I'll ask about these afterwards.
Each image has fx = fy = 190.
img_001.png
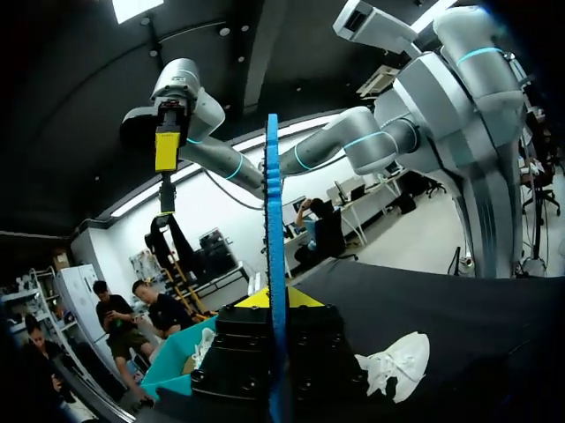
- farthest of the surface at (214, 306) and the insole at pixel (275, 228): the surface at (214, 306)
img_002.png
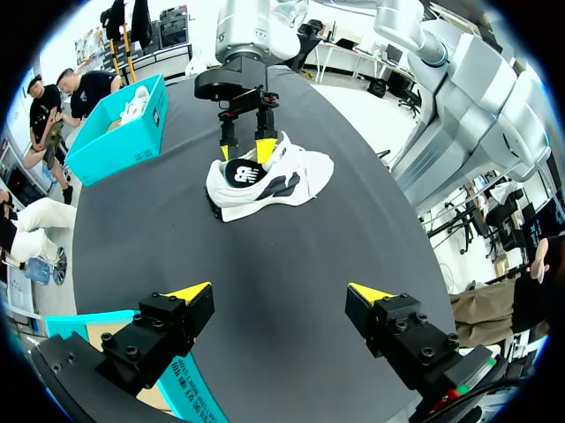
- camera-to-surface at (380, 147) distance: 184 cm
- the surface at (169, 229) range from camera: 34 cm
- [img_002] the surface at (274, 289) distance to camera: 32 cm
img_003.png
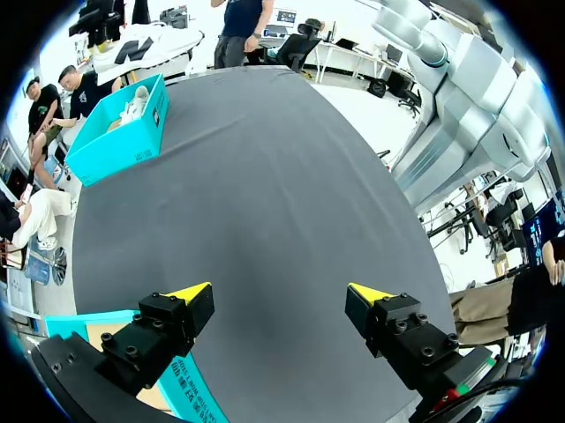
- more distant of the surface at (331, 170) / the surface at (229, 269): the surface at (331, 170)
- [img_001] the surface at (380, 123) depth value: 56 cm
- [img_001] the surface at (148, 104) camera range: 171 cm
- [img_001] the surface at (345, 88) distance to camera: 360 cm
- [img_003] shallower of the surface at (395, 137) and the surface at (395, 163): the surface at (395, 163)
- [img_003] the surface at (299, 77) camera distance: 77 cm
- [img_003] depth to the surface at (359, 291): 10 cm
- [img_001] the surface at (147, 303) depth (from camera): 140 cm
